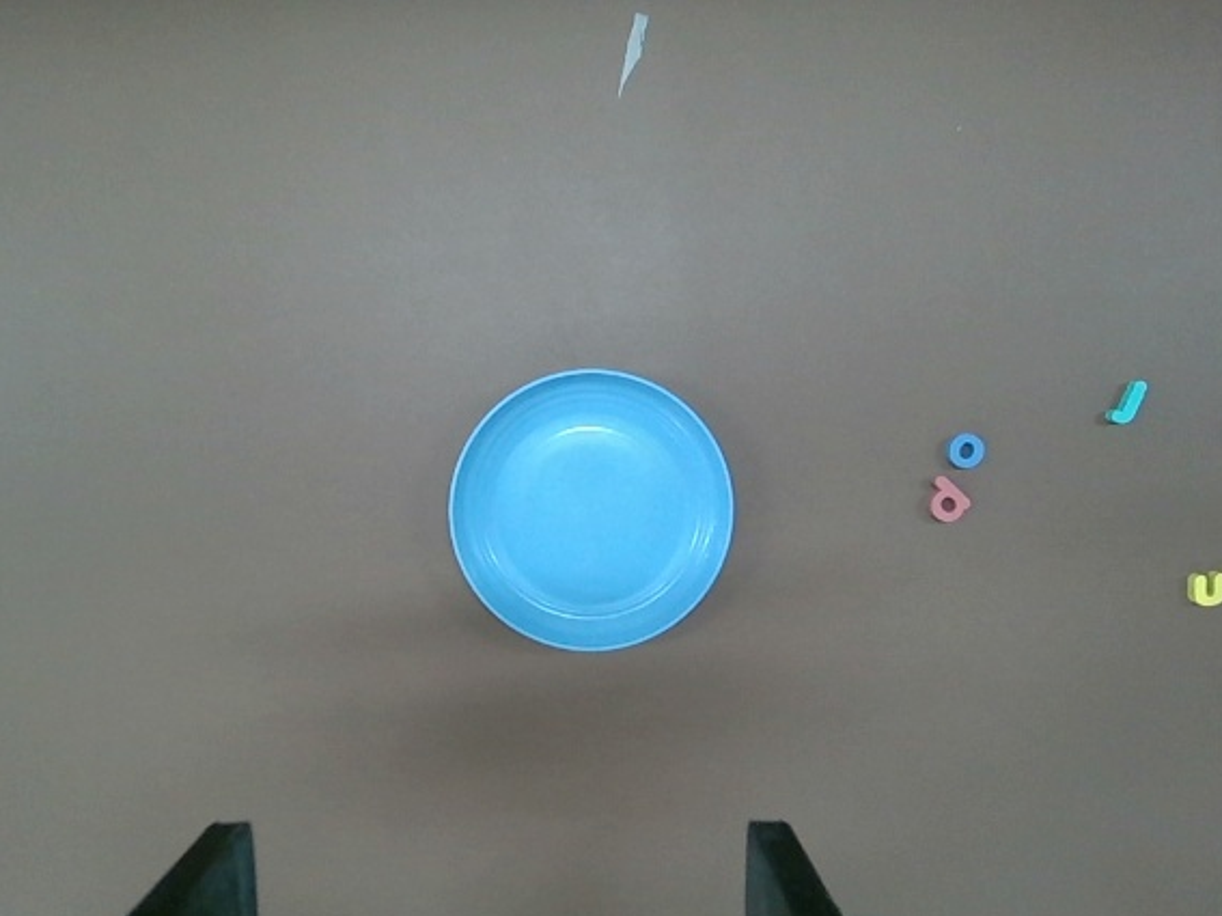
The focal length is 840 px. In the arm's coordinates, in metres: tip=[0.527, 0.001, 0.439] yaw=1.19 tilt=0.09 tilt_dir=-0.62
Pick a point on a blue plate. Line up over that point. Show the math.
Blue plate: pixel (591, 511)
Spot straight below the gripper: (555, 503)
Error right in the picture ≈ 0.026 m
Error up in the picture ≈ -0.007 m
Picture right, in the arm's axes = (cos(yaw), sin(yaw)) = (cos(1.19), sin(1.19)) = (0.372, 0.928)
Picture up, in the arm's axes = (-sin(yaw), cos(yaw)) = (-0.928, 0.372)
Move = error right × picture right + error up × picture up = 0.026 × (0.372, 0.928) + (-0.007) × (-0.928, 0.372) = (0.016, 0.022) m
Target = tip + move = (0.527, 0.001) + (0.016, 0.022) = (0.543, 0.023) m
Distance to move = √(0.016² + 0.022²) = 0.027 m
Already lined up (within 0.02 m)? 0.027 ≥ 0.02, so no
